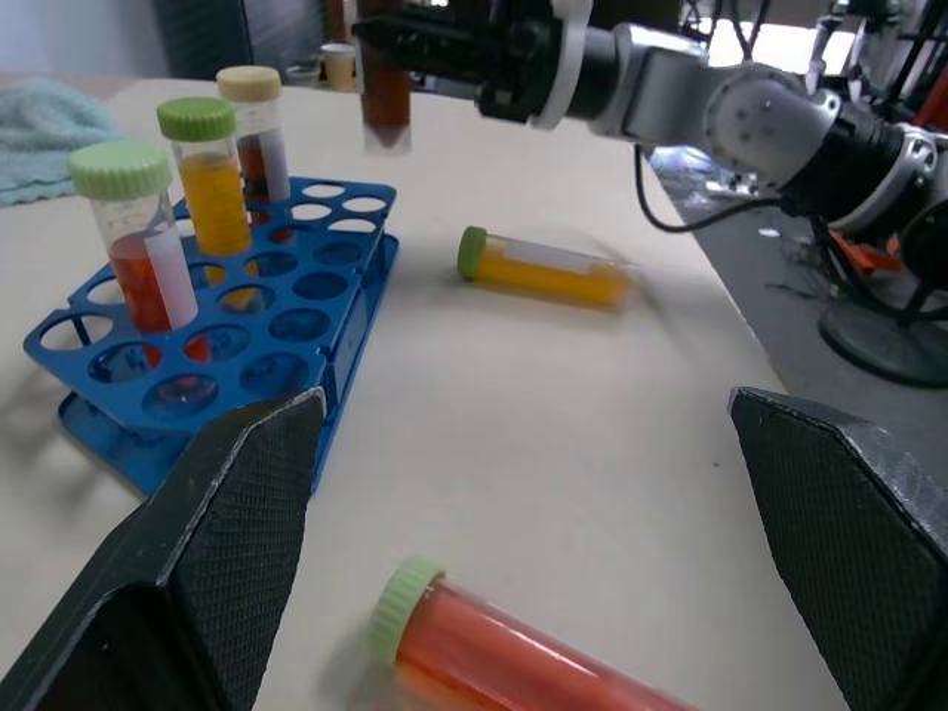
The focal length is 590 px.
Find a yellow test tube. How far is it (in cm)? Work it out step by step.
Position in the image: (560, 274)
Opposite edges: (460, 250), (626, 292)
Apparent span = √((626 − 460)² + (292 − 250)²) = 171 px
True span ≈ 11.1 cm
Depth = focal length × true span ÷ apparent span = 590 × 11.1 ÷ 171 = 38.3 cm
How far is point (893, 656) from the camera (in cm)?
6.3
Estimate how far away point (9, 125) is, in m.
0.489
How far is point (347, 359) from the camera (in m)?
0.290
